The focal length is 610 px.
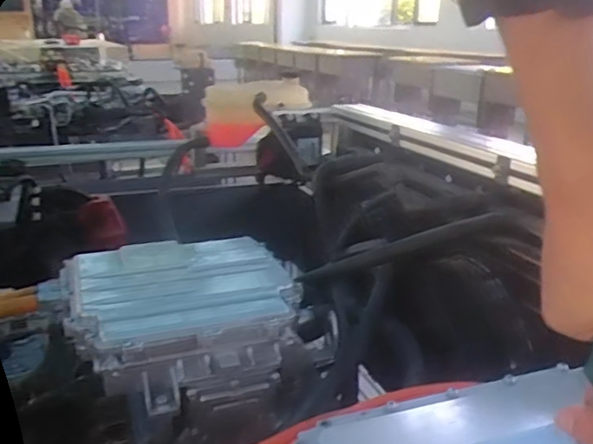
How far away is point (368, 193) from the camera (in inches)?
41.79

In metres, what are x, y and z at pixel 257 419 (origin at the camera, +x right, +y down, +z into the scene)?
(-0.044, 0.222, 0.681)

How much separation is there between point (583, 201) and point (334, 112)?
110.8cm

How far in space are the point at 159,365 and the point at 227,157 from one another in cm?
100.2

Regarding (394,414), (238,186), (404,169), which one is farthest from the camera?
(238,186)

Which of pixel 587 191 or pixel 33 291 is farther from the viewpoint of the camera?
pixel 33 291

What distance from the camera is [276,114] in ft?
4.21

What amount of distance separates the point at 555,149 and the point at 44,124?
2332 mm

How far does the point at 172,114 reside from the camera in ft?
8.54

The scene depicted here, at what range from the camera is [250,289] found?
728 mm

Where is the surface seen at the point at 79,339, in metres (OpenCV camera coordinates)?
(-0.235, 0.127, 0.657)

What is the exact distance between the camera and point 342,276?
842 millimetres

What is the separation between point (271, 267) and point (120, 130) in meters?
1.92

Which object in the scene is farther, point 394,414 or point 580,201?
point 394,414

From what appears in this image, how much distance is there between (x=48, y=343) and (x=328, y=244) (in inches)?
18.57

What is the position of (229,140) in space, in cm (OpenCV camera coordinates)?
(-15.0, -18.3, 135.5)

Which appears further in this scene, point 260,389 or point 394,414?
point 260,389

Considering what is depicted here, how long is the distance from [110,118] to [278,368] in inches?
78.29

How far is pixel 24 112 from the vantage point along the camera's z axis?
2.23 metres

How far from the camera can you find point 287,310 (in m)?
0.70

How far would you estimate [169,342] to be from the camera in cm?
64.0

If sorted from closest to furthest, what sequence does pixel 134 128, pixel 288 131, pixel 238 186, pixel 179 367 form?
pixel 179 367, pixel 288 131, pixel 238 186, pixel 134 128

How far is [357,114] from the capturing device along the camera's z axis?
1.29 meters
